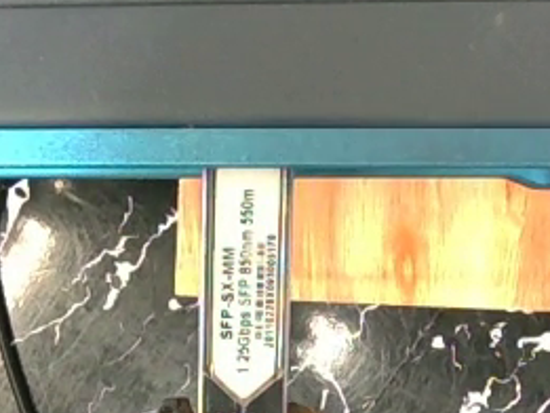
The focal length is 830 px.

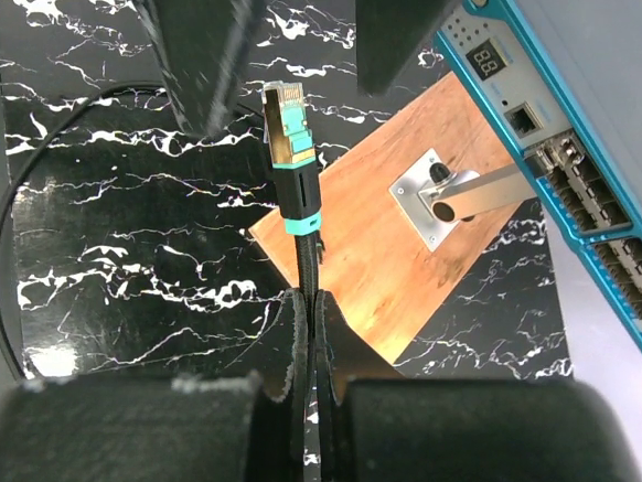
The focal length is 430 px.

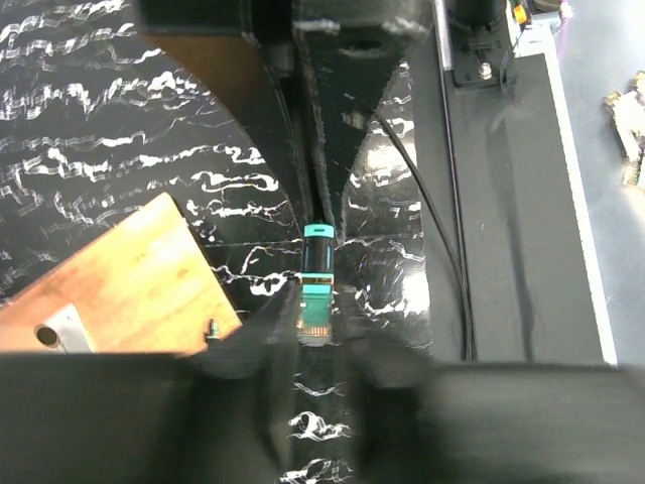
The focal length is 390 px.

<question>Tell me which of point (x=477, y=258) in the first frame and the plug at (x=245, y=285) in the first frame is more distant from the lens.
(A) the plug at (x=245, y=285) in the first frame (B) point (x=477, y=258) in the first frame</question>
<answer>(B) point (x=477, y=258) in the first frame</answer>
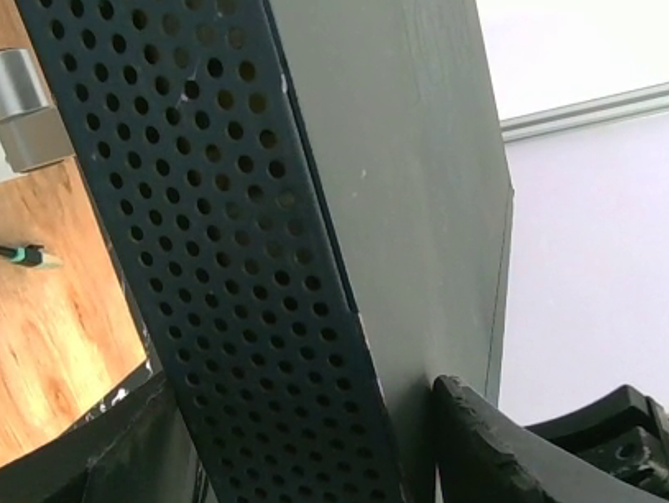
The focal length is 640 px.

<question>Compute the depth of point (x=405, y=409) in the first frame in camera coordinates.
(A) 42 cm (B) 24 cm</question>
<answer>(A) 42 cm</answer>
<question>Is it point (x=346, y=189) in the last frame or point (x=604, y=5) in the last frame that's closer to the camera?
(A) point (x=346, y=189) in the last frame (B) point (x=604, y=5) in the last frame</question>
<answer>(A) point (x=346, y=189) in the last frame</answer>
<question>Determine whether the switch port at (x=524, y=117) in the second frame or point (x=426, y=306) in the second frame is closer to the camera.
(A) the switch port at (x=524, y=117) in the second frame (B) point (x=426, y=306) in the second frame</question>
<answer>(A) the switch port at (x=524, y=117) in the second frame</answer>
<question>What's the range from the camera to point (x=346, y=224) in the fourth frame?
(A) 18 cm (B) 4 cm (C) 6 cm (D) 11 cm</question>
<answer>(D) 11 cm</answer>
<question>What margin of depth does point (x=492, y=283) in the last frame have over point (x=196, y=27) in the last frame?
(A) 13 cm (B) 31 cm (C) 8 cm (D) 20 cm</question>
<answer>(D) 20 cm</answer>
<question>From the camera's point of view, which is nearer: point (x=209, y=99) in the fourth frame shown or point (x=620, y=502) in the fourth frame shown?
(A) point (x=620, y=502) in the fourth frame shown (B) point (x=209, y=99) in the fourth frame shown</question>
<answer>(A) point (x=620, y=502) in the fourth frame shown</answer>
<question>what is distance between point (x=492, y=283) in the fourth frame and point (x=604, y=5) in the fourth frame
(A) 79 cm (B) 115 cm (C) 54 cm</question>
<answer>(A) 79 cm</answer>
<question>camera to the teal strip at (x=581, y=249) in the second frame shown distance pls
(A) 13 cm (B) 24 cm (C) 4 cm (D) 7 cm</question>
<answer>(B) 24 cm</answer>
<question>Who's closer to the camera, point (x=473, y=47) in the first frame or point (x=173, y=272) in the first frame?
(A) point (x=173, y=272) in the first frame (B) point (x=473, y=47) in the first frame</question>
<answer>(B) point (x=473, y=47) in the first frame</answer>
